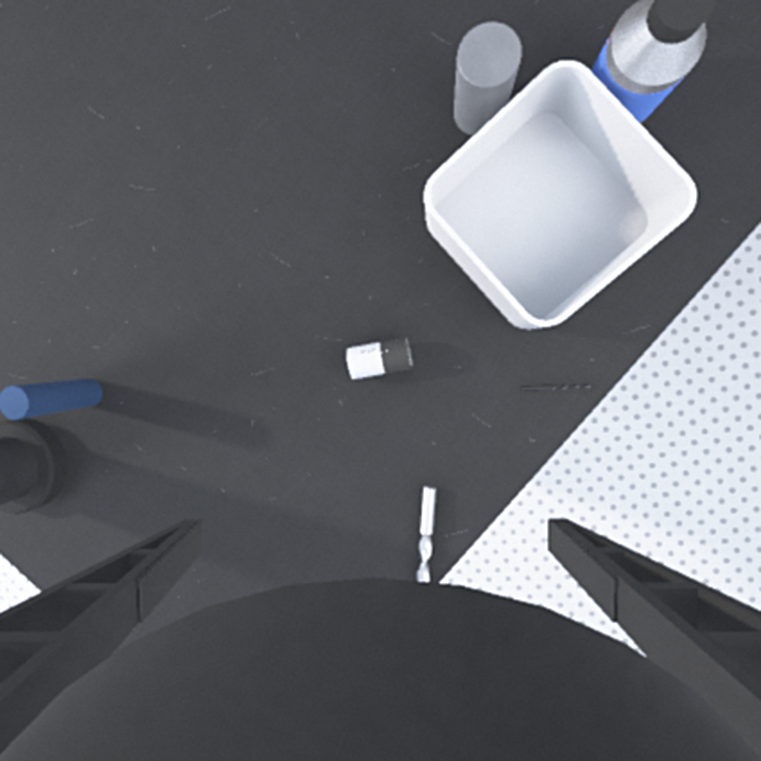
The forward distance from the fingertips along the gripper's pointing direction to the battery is 26.0 centimetres.
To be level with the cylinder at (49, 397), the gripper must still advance 25.9 centimetres.
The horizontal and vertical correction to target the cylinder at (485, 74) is 7.4 centimetres right and 23.4 centimetres up.
